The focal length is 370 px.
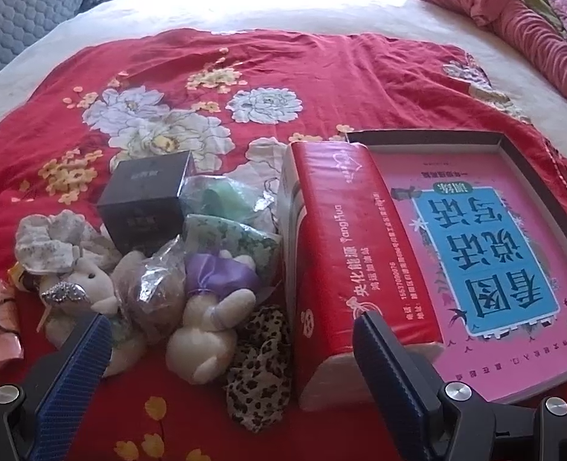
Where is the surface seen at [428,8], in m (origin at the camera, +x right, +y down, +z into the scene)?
(0.470, -0.667, 0.942)

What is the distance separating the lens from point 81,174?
0.395 m

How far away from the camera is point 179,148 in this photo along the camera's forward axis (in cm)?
42.8

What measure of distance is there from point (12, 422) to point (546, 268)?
0.410m

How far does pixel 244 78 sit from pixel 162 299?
1.439 feet

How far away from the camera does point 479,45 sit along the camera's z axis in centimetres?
74.5

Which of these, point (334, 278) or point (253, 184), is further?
point (253, 184)

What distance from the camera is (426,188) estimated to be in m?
0.379

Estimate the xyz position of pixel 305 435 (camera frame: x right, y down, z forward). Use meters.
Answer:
(0.018, 0.136, 0.222)

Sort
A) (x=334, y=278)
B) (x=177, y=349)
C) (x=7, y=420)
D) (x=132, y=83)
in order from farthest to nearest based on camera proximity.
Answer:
(x=132, y=83)
(x=177, y=349)
(x=334, y=278)
(x=7, y=420)

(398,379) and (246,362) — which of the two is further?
(246,362)

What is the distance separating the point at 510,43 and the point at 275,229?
91.9 cm

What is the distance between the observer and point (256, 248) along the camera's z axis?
276 mm

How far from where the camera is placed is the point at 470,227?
1.124 feet

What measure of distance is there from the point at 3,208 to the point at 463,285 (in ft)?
1.623

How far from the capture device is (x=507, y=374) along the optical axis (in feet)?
0.784

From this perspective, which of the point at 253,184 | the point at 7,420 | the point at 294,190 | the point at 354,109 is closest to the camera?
the point at 7,420

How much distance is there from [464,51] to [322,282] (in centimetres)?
71.1

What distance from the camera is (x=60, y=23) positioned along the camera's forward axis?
3.199ft

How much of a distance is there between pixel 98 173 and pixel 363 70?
447 millimetres

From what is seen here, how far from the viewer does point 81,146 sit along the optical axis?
16.80 inches

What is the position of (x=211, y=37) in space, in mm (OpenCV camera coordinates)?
(-130, -371, 641)

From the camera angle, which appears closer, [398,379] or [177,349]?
[398,379]
